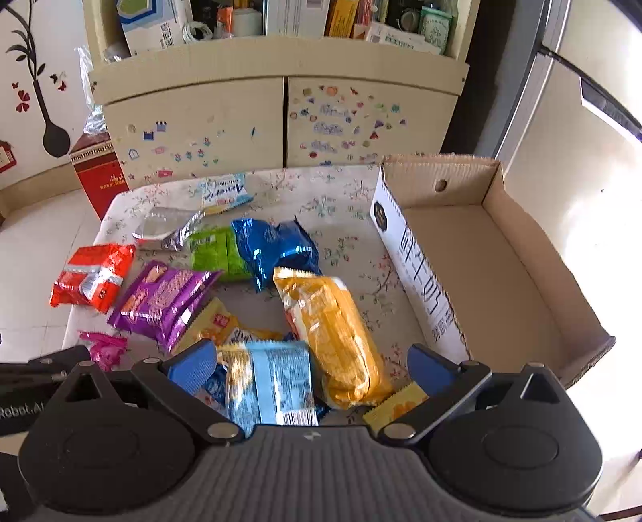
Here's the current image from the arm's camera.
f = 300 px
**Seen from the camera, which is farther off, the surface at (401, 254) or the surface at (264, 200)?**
the surface at (264, 200)

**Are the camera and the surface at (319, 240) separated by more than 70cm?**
no

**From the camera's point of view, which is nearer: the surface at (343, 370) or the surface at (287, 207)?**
the surface at (343, 370)

